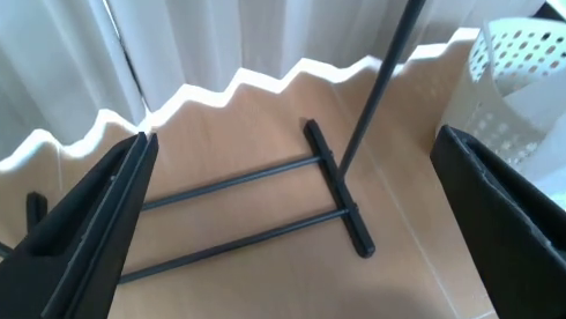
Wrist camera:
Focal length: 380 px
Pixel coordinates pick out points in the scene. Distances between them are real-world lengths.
[INFO] line length point x=325, y=41 to point x=518, y=36: 495 mm
[INFO] farther from camera (point x=298, y=67 vs point x=449, y=103): point x=298, y=67
[INFO] spatial distance point x=298, y=67 to point x=449, y=103: 457 mm
[INFO] depth to point x=161, y=106: 1045 mm
[INFO] range to point x=518, y=36: 976 mm
[INFO] range point x=520, y=65 to point x=255, y=50: 725 mm
[INFO] estimated depth of point x=255, y=50: 1054 mm
